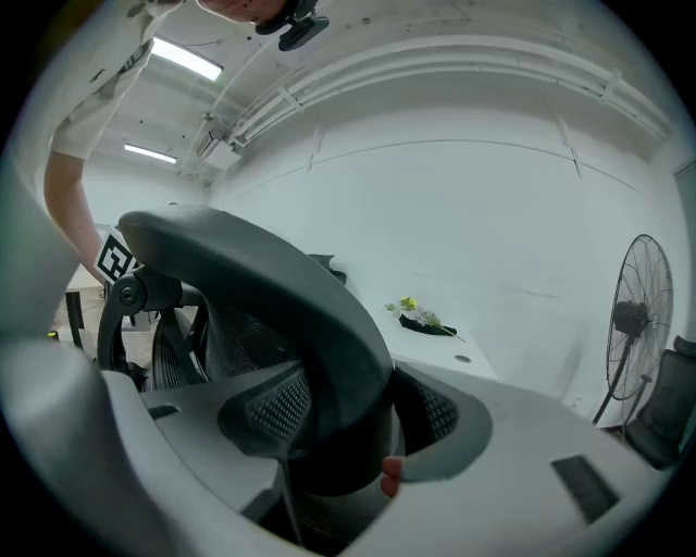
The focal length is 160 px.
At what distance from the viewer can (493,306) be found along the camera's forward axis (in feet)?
2.874

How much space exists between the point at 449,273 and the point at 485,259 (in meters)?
0.268

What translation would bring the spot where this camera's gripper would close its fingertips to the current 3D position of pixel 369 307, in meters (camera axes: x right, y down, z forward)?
(0.165, 0.174, 1.197)

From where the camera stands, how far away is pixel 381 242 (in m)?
1.283

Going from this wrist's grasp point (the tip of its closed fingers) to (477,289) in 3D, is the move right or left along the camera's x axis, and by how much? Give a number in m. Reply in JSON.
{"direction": "right", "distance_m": 0.862}

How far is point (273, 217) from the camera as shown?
2004 mm

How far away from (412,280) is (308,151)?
2.053m

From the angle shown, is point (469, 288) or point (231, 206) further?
point (231, 206)

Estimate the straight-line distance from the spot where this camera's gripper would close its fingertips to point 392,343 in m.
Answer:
0.679

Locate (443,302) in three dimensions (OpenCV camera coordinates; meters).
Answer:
(0.646, 0.164, 1.040)

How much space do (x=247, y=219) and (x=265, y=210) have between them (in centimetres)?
56.5

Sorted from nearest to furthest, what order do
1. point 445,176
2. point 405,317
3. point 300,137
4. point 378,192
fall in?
point 405,317 < point 445,176 < point 378,192 < point 300,137

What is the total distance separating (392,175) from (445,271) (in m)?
0.918

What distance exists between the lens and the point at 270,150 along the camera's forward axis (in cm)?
229.4

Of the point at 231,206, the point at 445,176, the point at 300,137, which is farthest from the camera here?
the point at 231,206

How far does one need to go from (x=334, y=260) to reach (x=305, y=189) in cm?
98.6

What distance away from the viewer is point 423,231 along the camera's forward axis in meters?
1.128

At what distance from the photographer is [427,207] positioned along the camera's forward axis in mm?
1116

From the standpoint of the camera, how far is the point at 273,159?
2196mm

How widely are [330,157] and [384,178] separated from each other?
2.621 ft

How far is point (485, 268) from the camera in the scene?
2.995 feet

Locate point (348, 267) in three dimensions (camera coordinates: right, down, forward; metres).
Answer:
(-0.009, -0.105, 1.415)

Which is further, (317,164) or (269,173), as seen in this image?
(269,173)

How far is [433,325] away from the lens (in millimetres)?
889

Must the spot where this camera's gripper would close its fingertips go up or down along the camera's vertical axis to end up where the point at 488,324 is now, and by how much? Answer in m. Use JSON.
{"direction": "down", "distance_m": 0.251}

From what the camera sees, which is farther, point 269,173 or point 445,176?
point 269,173

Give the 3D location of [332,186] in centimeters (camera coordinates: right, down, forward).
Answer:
(-17.8, -95.4, 155.5)
